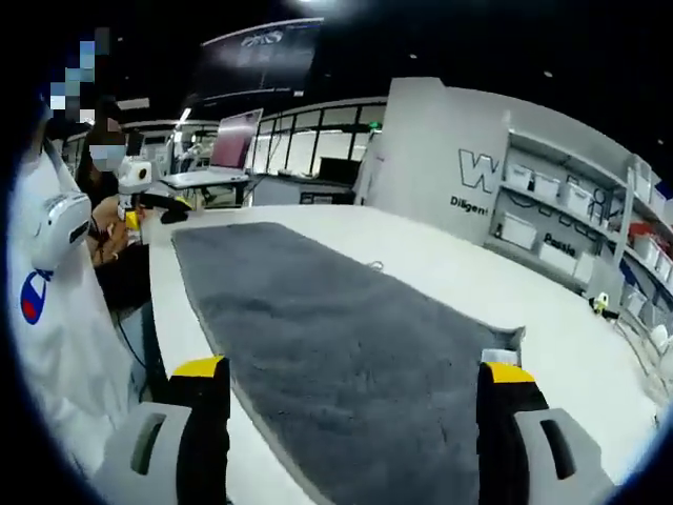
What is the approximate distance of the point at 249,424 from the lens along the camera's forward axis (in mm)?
132

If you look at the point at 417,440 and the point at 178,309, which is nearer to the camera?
the point at 417,440

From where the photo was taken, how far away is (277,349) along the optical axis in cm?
21.2

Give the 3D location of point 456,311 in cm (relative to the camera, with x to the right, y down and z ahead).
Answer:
(18.6, 8.6, 34.7)

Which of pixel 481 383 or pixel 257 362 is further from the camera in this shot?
pixel 257 362

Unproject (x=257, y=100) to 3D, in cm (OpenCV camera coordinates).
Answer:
(-32.9, -57.8, 59.2)

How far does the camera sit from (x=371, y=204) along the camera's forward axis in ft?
10.10

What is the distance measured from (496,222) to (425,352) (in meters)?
2.48

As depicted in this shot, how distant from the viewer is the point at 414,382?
0.653 feet

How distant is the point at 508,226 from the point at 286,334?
236.9 centimetres

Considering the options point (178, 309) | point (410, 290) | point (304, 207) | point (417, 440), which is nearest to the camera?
point (417, 440)

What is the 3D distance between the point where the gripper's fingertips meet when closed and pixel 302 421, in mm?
89

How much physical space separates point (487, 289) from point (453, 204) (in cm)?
241.3

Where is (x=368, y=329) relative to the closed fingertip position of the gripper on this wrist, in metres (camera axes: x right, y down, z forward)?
(0.013, 0.030, 0.144)

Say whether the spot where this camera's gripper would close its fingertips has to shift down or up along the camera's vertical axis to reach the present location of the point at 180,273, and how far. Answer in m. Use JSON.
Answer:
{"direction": "up", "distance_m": 0.036}

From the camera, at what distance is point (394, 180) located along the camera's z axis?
2837mm

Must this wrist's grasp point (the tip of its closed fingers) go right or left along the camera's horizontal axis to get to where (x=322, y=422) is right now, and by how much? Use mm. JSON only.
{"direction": "left", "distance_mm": 33}

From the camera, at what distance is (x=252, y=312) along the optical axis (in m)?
0.26

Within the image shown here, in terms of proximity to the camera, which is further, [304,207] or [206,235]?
[304,207]

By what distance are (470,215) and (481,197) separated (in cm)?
26.9

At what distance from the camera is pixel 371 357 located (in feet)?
0.75

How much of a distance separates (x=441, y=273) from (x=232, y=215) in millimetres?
670

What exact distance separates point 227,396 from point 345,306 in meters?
0.24

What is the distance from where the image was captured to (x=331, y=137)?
165.07 inches

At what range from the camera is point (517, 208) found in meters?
2.01

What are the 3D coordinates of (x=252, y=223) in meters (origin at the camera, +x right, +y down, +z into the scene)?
(-0.283, -0.113, 0.607)

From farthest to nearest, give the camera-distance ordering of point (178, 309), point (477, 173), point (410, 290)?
point (477, 173), point (410, 290), point (178, 309)
